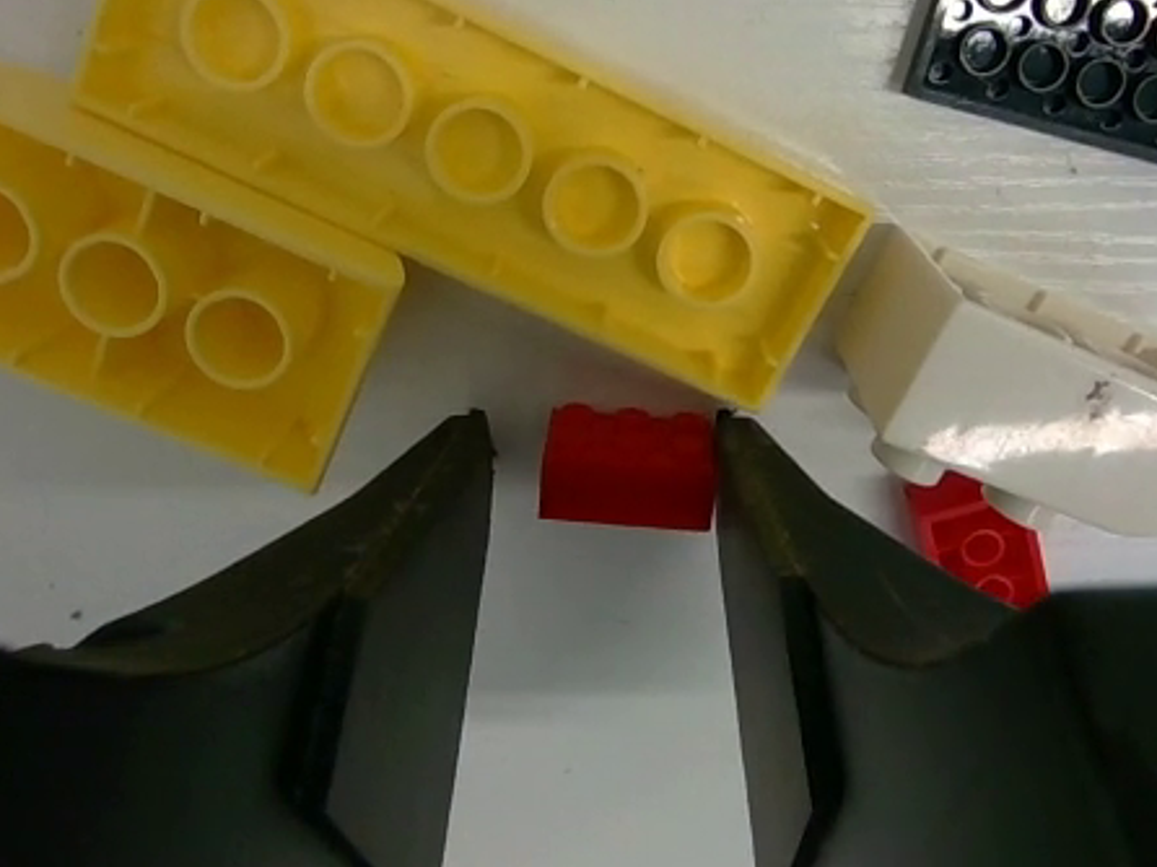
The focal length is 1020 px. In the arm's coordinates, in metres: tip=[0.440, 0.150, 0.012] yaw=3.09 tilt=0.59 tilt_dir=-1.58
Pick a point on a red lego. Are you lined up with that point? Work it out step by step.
Red lego: pixel (631, 468)
Going straight down, the gripper lands at: (599, 439)
Offset right in the picture ≈ 0.005 m
Offset up in the picture ≈ 0.000 m
Picture right, in the arm's axes = (cos(yaw), sin(yaw)) = (cos(3.09), sin(3.09)) = (-0.999, 0.052)
Picture up, in the arm's axes = (-sin(yaw), cos(yaw)) = (-0.052, -0.999)
Move = offset right × picture right + offset up × picture up = 0.005 × (-0.999, 0.052) + 0.000 × (-0.052, -0.999) = (-0.005, 0.000) m
Target = tip + move = (0.440, 0.150) + (-0.005, 0.000) = (0.435, 0.150) m
Distance to move = √((-0.005)² + 0.000²) = 0.005 m
Lined up (within 0.02 m)? 0.005 < 0.02, so yes
